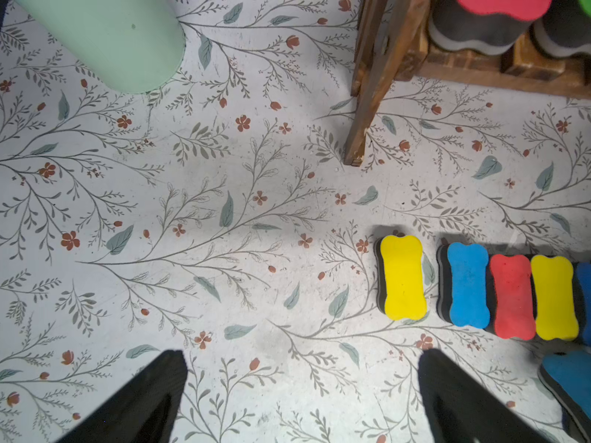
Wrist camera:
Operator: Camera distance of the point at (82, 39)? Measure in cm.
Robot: 20.7 centimeters.
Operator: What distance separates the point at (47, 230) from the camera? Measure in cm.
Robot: 25.4 centimeters.
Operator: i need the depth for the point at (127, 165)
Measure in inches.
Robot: 10.3 inches.
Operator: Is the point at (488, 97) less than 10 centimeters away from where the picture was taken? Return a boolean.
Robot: False
